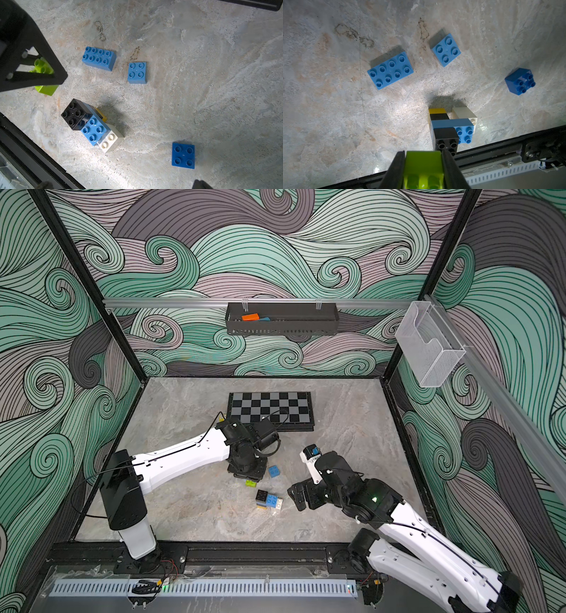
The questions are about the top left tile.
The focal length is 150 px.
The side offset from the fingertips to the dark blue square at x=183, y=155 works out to 94 mm to the right.
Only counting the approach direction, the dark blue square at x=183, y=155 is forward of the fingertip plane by 103 mm.
